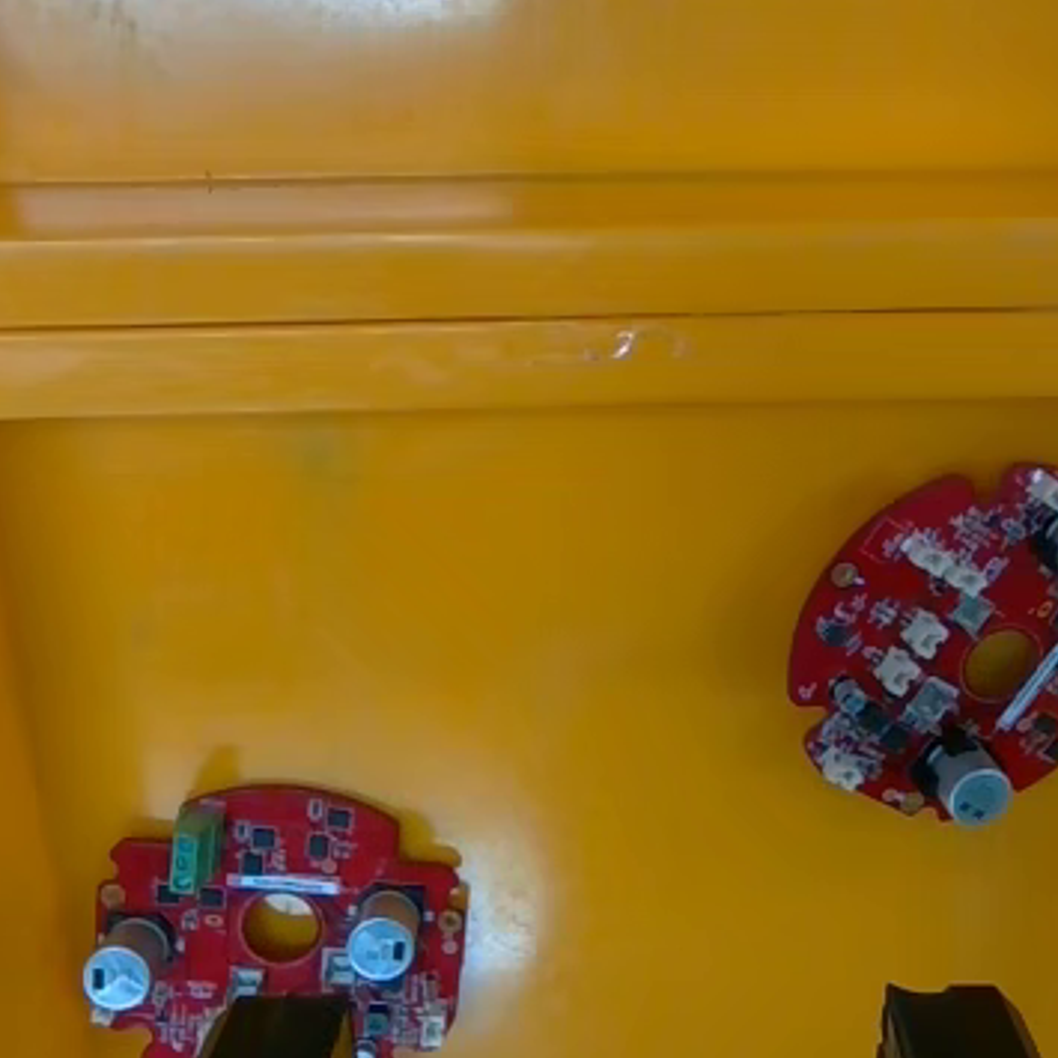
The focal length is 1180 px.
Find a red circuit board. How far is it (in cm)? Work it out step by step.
Pixel: (335, 856)
Edges: (98, 928), (464, 950)
Apparent size = sqrt((464 - 98)**2 + (950 - 928)**2) = 367 px
True size ~ 9.2 cm
Distance from the camera = focal length * true size / apparent size = 1180 * 9.2 / 367 = 29.6 cm
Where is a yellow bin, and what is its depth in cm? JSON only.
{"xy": [499, 347], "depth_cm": 19.6}
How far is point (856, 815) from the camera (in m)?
0.299
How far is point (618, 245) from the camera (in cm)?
19.2
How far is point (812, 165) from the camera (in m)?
0.252
